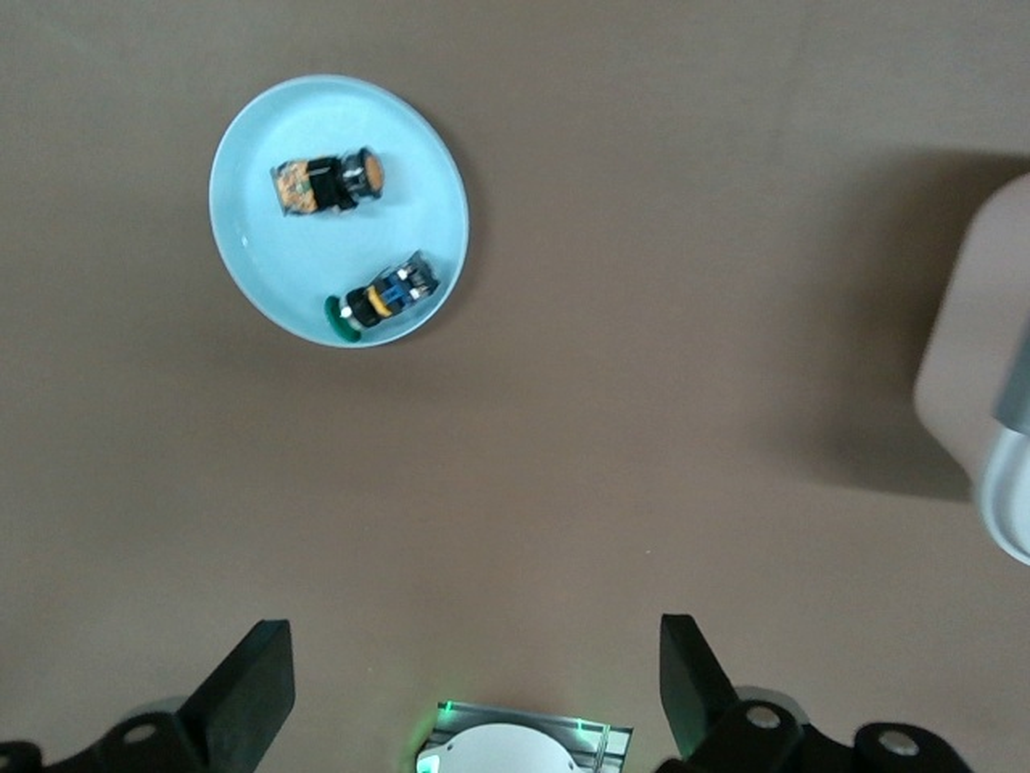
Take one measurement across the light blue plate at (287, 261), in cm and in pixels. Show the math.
Real span ≈ 18.3 cm
Edge pixels: (210, 210), (467, 210)
Span in pixels = 467 - 210 = 257 px
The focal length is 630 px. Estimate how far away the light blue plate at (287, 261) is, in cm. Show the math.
Depth = focal length · real span / span in pixels = 630 · 18.3 / 257 = 44.9 cm
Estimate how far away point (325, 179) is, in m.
0.41
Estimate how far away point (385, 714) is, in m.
0.63
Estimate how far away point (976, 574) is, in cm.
51.7
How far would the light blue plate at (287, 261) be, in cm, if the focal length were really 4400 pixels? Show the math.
Depth = focal length · real span / span in pixels = 4400 · 18.3 / 257 = 313.3 cm
